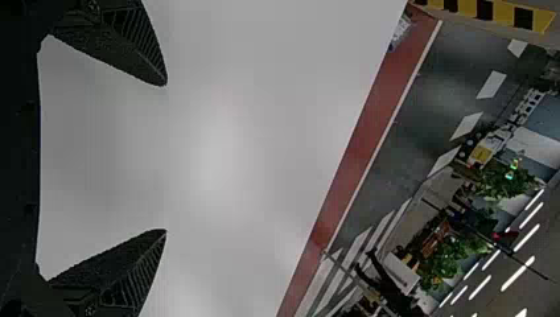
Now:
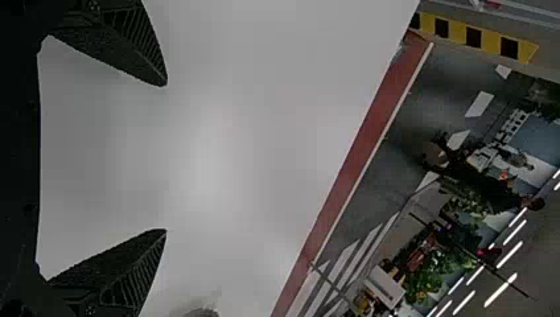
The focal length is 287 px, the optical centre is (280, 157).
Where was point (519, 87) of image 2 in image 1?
[534, 66]
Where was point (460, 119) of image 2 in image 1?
[471, 101]
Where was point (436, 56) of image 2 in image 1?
[445, 34]
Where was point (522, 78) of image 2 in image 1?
[537, 56]
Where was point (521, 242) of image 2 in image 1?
[538, 225]
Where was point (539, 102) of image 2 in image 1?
[555, 80]
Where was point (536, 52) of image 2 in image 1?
[553, 21]
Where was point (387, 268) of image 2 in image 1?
[401, 255]
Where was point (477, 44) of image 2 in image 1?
[489, 16]
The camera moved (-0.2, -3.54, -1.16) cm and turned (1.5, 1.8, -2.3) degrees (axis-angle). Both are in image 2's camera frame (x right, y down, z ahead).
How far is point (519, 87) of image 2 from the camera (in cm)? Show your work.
Match in image 1: (534, 66)
Lens distortion: small
With the camera's turn undone = (534, 66) rotated by (-1.5, -1.8, 2.3) degrees = (520, 86)
Parallax in x = 520 - 519 = 1 px, too small to triangulate
Depth ≈ 851.1 cm
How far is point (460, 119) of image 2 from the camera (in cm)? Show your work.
Match in image 1: (471, 101)
Lens distortion: small
With the camera's turn undone = (471, 101) rotated by (-1.5, -1.8, 2.3) degrees = (459, 117)
Parallax in y = 117 - 119 = -2 px, too small to triangulate
Depth ≈ 537.0 cm
